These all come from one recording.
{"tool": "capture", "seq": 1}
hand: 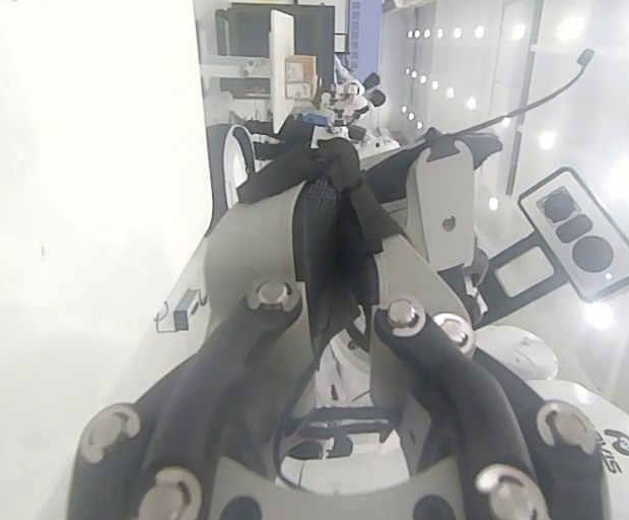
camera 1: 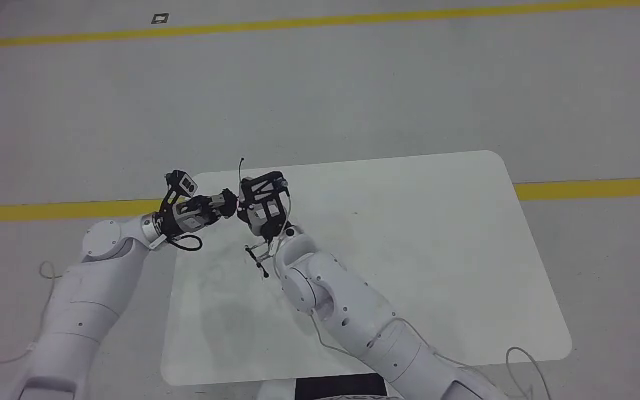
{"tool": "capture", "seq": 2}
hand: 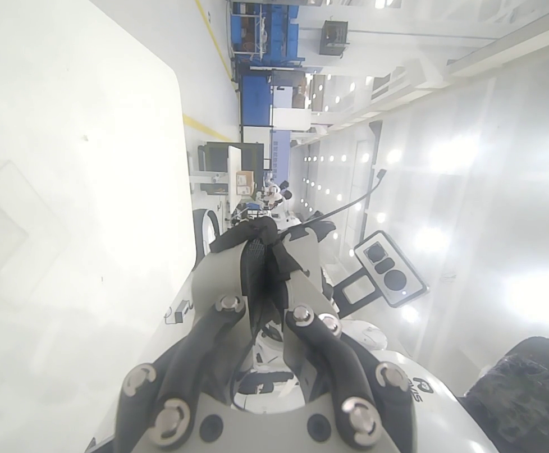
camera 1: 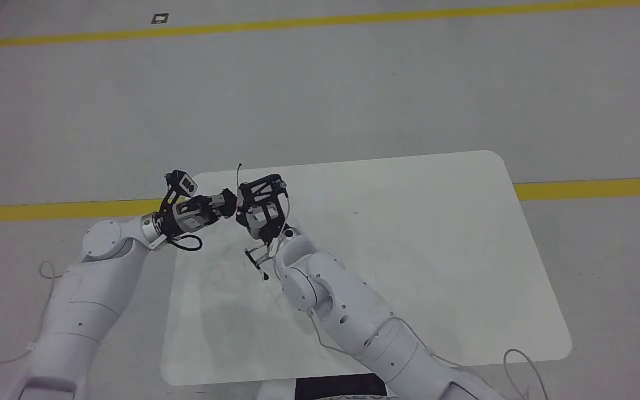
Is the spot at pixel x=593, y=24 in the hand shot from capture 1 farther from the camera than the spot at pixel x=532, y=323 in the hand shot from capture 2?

Yep

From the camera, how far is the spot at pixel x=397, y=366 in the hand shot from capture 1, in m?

0.09 metres

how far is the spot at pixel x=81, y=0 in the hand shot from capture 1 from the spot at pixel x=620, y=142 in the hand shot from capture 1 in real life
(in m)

5.61 metres

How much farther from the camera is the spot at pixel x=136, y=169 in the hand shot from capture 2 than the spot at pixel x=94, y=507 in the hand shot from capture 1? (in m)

0.43 metres

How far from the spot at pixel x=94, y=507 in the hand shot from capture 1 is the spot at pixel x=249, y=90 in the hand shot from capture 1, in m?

2.99 metres

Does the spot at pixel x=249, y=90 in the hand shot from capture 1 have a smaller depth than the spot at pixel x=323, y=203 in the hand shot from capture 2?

Yep

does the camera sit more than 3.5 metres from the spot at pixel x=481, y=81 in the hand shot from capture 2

Yep

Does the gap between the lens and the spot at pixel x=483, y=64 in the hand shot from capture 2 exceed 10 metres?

Nope

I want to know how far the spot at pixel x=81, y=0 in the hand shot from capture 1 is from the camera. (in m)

0.44 metres

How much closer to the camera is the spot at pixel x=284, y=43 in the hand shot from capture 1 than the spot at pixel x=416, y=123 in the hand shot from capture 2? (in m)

3.22 metres

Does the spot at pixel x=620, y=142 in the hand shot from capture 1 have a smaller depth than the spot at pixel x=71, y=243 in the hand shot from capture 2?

Nope

